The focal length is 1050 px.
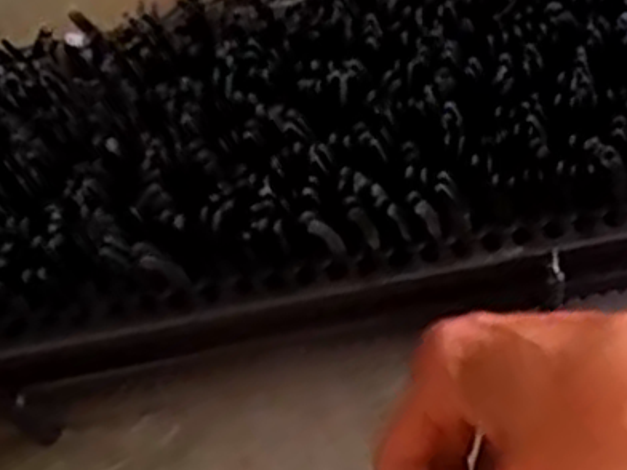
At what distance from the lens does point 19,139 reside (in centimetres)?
40.7

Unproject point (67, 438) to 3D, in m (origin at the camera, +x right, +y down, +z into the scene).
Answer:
(-0.105, 0.090, 0.476)

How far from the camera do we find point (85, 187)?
0.39 meters

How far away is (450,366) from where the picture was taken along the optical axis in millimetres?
307

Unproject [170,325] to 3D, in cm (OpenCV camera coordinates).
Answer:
(-5.1, 3.4, 39.9)

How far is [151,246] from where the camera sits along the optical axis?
383 mm

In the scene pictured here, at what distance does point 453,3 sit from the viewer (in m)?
0.40

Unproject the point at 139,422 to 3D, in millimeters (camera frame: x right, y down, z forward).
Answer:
(-74, 83, 473)

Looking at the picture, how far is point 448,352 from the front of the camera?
1.006 ft

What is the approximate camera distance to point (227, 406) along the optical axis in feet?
1.54

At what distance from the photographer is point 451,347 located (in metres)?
0.31

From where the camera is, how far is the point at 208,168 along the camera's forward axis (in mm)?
386
